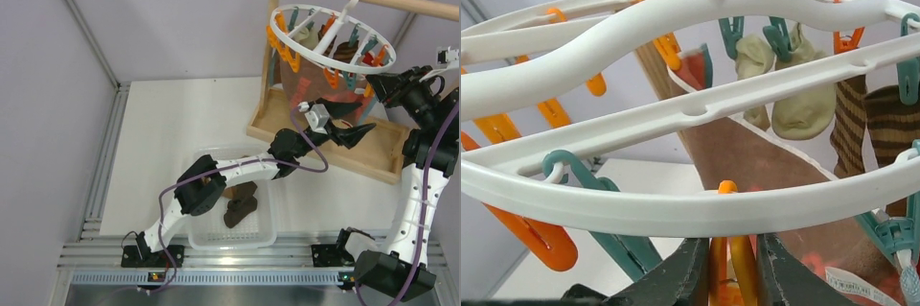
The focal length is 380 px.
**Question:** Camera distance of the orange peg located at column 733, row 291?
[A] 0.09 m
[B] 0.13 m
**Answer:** B

